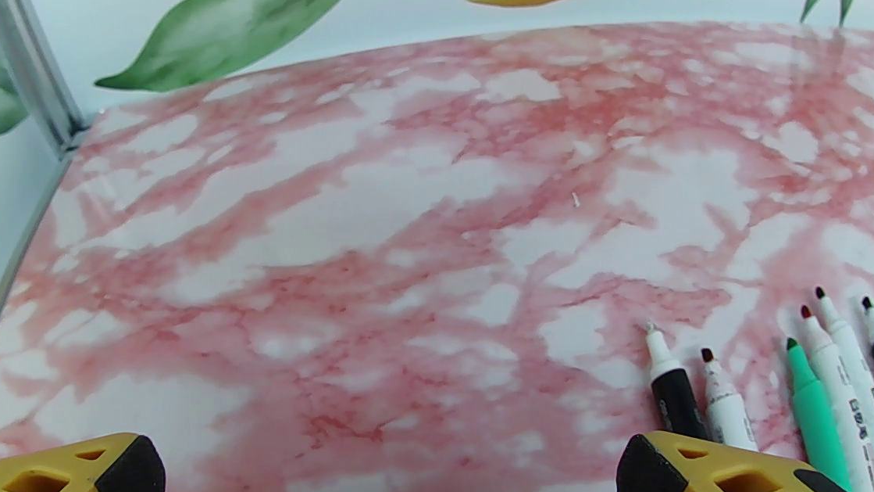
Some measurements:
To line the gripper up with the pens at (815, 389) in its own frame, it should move 17.1 cm right and 4.1 cm down.
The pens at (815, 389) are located 17.8 cm from the end effector's fingertips.
